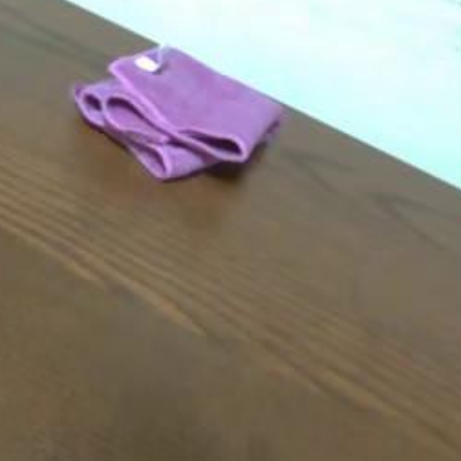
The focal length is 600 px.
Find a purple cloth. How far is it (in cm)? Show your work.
Pixel: (189, 119)
Edges: (104, 80), (247, 155)
Size in the image = √((247 − 104)² + (155 − 80)²) = 161 px
Physical size ≈ 11.7 cm
Distance from the camera = focal length × physical size ÷ size in the image = 600 × 11.7 ÷ 161 = 43.6 cm
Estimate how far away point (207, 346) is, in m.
0.325
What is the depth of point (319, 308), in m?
0.381
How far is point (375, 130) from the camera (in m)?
0.605
